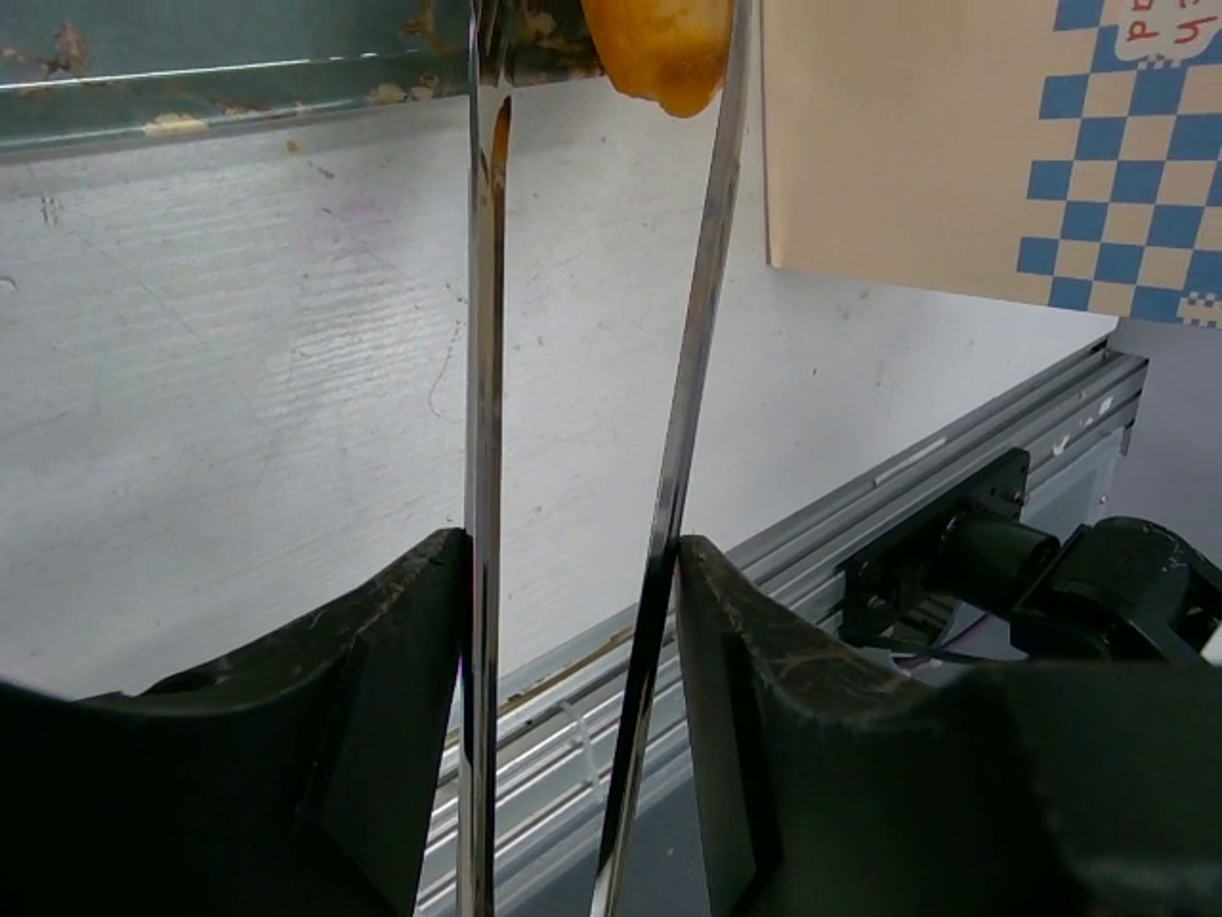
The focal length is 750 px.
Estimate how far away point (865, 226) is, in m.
0.284
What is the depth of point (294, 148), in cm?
20.2
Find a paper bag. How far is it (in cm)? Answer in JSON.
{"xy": [982, 148], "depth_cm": 24.2}
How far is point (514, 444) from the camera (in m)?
0.277
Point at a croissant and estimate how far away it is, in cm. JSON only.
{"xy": [663, 48], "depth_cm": 18.6}
